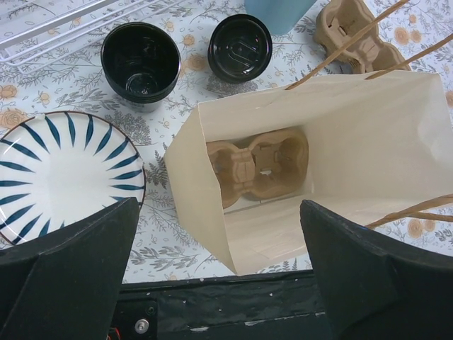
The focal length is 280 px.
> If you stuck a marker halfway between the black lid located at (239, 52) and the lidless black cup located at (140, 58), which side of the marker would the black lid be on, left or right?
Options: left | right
right
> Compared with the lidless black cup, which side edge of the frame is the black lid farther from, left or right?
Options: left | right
left
